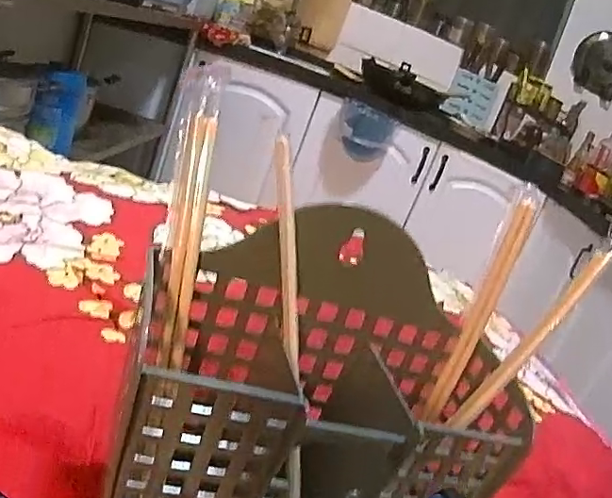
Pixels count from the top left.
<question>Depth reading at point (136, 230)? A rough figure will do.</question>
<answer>50 cm</answer>
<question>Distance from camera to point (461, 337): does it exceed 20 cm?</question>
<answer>Yes</answer>
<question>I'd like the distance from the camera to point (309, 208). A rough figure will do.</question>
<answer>25 cm</answer>
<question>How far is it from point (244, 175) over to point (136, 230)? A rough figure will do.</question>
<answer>140 cm</answer>
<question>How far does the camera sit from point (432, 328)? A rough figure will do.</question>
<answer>29 cm</answer>
